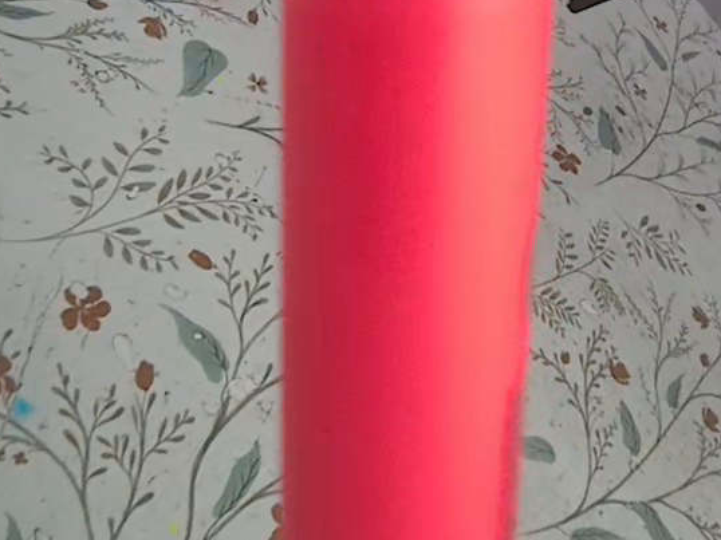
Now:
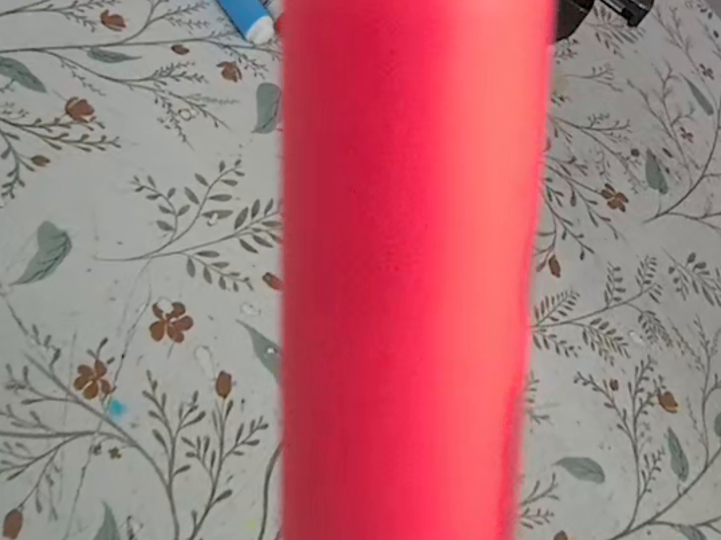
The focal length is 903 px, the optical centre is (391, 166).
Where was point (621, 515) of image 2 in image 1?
[571, 495]
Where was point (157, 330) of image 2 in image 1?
[69, 318]
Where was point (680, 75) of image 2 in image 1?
[633, 29]
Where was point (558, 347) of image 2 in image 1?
hidden
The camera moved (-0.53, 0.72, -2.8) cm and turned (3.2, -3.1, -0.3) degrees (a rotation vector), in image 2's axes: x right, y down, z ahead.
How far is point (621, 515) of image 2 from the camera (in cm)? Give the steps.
In image 1: (571, 495)
Lens distortion: small, but non-square pixels can throw off triangulation
Depth by eye ~ 38.4 cm
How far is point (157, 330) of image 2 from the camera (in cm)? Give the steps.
In image 1: (69, 318)
Lens distortion: small, but non-square pixels can throw off triangulation
Depth by eye ~ 32.9 cm
